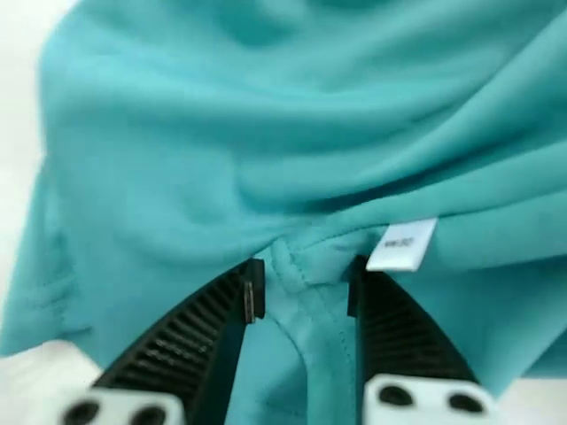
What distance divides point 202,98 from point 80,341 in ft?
0.341

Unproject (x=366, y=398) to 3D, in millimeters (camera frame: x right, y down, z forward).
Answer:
(15, 34, 74)

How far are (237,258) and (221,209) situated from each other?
18 mm

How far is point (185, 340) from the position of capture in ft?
0.303

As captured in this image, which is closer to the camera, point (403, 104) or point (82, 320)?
point (403, 104)

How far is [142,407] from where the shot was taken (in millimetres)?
72

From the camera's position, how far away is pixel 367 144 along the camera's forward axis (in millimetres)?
124

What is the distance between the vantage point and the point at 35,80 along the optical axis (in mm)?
136

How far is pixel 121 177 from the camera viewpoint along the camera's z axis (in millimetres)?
134

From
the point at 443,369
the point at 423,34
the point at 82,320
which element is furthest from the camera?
the point at 82,320

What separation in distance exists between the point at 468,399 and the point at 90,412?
0.226 feet

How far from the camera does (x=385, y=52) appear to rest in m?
0.120

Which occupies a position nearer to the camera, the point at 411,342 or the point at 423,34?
the point at 411,342

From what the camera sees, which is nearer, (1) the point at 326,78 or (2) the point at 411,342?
(2) the point at 411,342

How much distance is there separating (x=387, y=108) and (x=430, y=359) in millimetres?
71

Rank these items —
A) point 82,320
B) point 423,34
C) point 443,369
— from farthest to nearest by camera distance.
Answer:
point 82,320 → point 423,34 → point 443,369

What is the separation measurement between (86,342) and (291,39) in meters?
0.132

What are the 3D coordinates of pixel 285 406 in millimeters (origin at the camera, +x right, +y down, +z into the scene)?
(1, 72, 148)

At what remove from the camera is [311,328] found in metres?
0.139

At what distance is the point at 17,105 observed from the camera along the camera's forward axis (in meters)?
0.139

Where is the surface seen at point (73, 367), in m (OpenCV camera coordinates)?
(-0.086, 0.064, 0.165)

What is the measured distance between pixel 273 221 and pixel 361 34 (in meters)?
0.064

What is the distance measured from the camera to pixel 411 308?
0.101m
